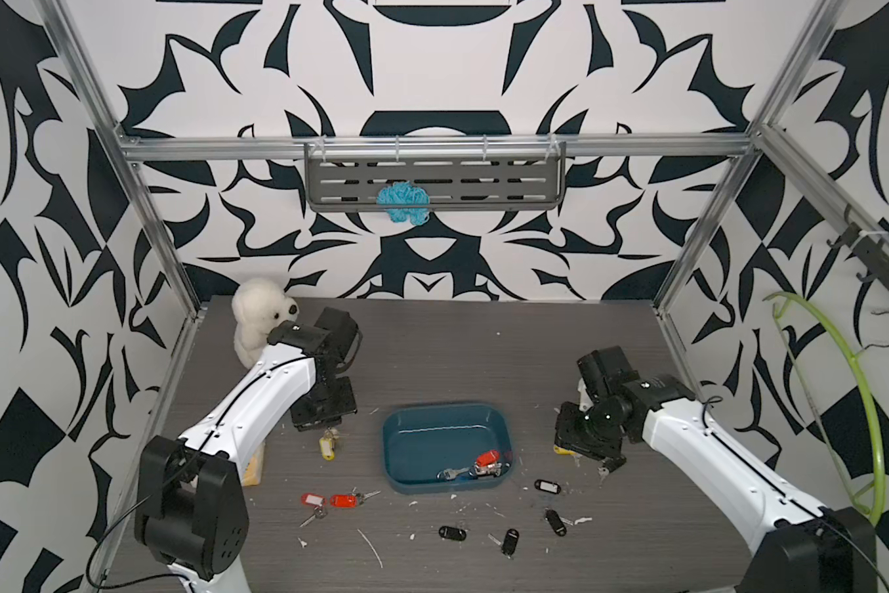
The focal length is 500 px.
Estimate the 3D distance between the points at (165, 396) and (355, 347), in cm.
58.9
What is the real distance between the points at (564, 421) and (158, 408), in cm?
85.6
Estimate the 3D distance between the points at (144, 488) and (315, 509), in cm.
46.0
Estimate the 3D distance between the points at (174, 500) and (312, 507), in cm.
42.2
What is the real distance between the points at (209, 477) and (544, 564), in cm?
62.3
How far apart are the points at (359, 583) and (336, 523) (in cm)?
11.2
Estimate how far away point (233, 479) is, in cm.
46.3
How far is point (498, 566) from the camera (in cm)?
84.6
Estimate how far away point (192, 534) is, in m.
0.468
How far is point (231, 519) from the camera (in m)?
0.481
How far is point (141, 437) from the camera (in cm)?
104.7
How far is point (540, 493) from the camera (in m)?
0.924
